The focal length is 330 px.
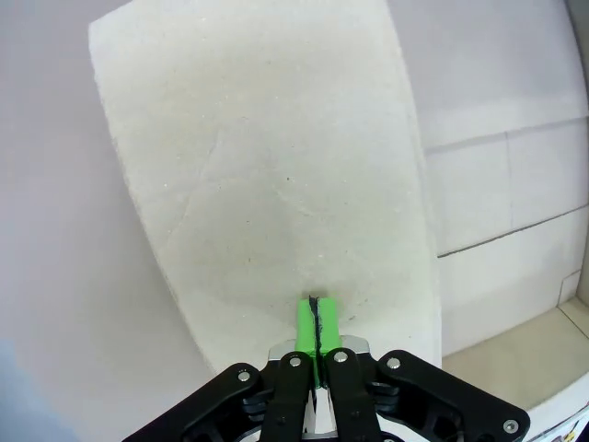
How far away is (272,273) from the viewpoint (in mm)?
152

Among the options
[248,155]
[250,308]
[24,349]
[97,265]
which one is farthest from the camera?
[24,349]

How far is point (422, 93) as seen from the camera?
0.722ft

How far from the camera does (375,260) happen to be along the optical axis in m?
0.15

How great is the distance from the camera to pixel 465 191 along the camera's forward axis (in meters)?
0.25

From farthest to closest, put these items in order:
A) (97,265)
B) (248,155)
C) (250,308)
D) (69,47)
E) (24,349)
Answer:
(24,349), (97,265), (69,47), (250,308), (248,155)

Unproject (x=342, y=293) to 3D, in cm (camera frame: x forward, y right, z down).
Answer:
(15.5, 2.3, 3.2)

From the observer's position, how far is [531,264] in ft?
0.91

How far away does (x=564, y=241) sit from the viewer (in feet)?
0.89

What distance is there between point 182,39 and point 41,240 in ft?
0.79

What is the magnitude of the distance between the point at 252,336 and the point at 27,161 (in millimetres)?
243

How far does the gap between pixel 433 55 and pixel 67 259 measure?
0.35 m

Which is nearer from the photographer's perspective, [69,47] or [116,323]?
[69,47]

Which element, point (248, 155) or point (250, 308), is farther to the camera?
point (250, 308)

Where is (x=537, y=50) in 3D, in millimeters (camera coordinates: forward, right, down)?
(207, 215, -154)

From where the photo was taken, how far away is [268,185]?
139 mm

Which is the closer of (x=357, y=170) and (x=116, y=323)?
(x=357, y=170)

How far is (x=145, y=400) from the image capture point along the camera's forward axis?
12.35 inches

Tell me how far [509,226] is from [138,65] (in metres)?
0.31

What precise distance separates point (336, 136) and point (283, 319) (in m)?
0.09

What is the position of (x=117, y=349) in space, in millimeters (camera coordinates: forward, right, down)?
(287, -176, 124)

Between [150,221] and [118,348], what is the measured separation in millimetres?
216

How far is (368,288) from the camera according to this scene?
0.503 ft
